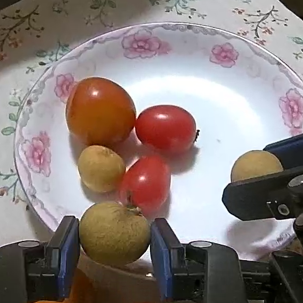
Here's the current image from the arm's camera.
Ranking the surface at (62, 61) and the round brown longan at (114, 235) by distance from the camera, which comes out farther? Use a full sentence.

Of the pair the surface at (62, 61) and the round brown longan at (114, 235), the one farther out is the surface at (62, 61).

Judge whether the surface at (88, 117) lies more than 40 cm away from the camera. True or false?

false

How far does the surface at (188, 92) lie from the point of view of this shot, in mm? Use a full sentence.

The camera sees the surface at (188, 92) at a depth of 264 mm.

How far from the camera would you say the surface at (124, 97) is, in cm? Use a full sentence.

In camera coordinates, the surface at (124, 97) has a depth of 22.1 cm.

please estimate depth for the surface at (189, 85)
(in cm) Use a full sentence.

The camera is separated from the surface at (189, 85) by 26.7 cm.

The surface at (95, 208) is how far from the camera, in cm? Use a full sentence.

In this image, the depth of the surface at (95, 208) is roughly 15.4 cm.

